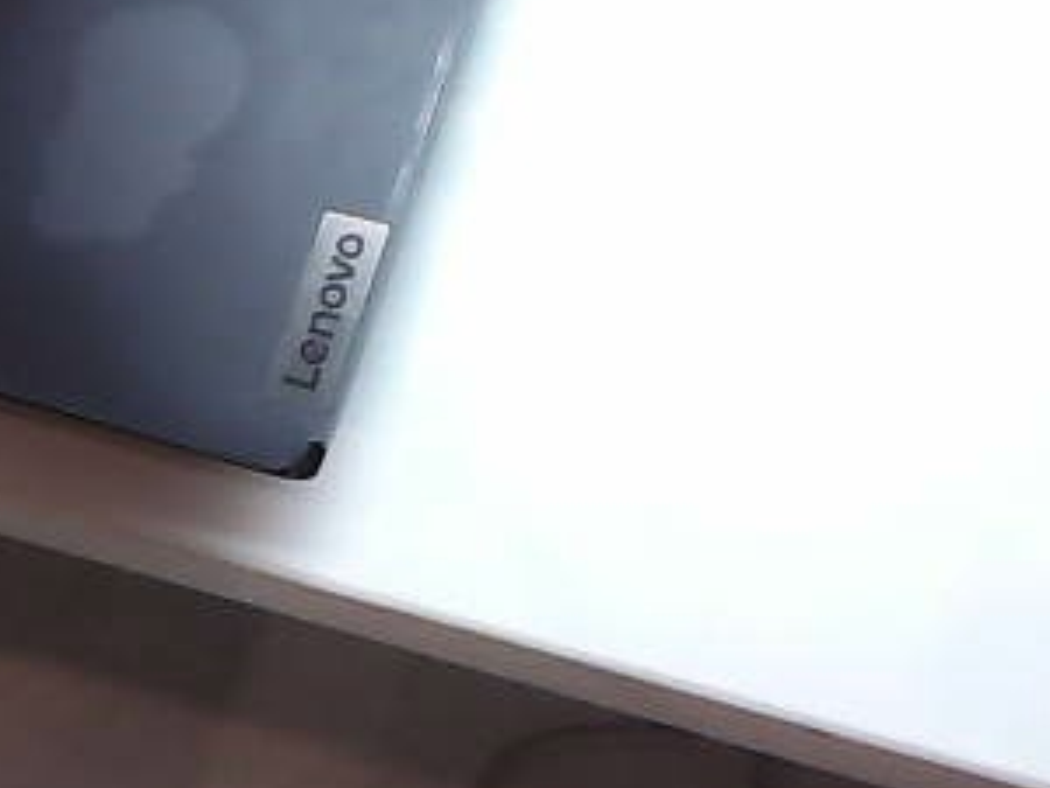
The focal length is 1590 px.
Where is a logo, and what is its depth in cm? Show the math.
Location: (351, 243)
Edge pixels: (300, 389), (356, 219)
Apparent size = √((356 − 300)² + (389 − 219)²) = 179 px
Physical size ≈ 2.8 cm
Distance = focal length × physical size / apparent size = 1590 × 2.8 / 179 = 24.9 cm
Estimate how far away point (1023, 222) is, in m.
0.251
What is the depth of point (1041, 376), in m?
0.239
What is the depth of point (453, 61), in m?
0.254
